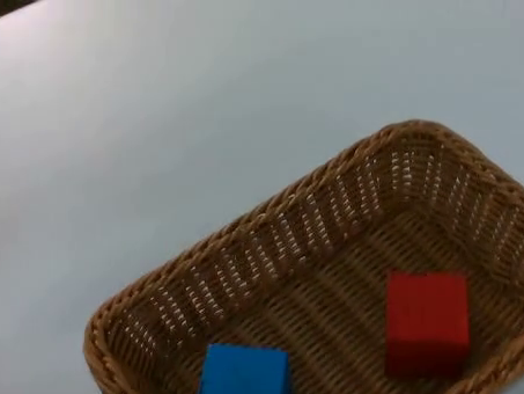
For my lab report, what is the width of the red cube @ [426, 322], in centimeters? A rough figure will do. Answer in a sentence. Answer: A grasp on the red cube @ [426, 322] requires a jaw opening of about 5 centimeters.
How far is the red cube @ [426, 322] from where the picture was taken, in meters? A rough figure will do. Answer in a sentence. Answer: Measured from the camera, the red cube @ [426, 322] is 0.43 meters away.
